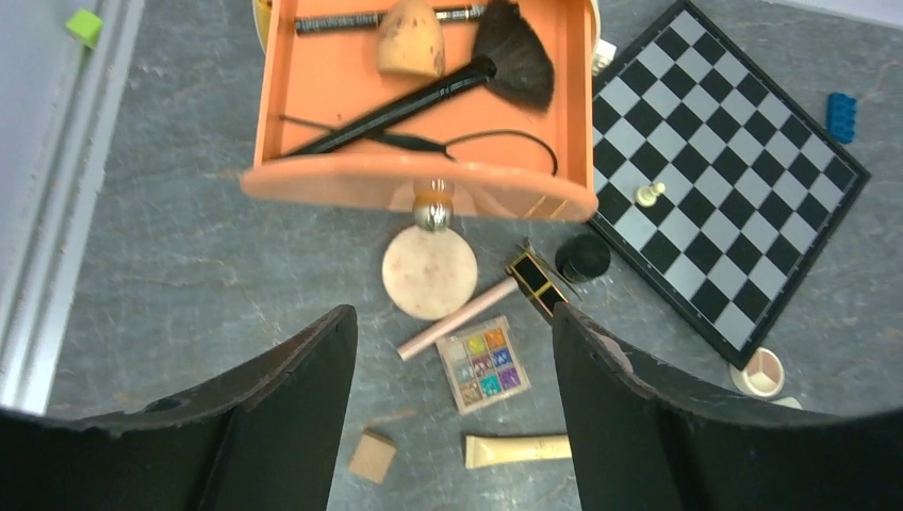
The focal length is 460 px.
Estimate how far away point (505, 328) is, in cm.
43.5
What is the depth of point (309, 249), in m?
0.423
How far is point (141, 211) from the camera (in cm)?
40.2
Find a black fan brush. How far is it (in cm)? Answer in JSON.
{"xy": [509, 66], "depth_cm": 29.0}
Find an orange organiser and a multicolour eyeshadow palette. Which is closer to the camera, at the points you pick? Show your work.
Orange organiser: pixel (324, 84), depth ≈ 27.7 cm
Multicolour eyeshadow palette: pixel (487, 377), depth ≈ 42.3 cm
Comparison: 27.7 < 42.3
Closer to the camera: orange organiser
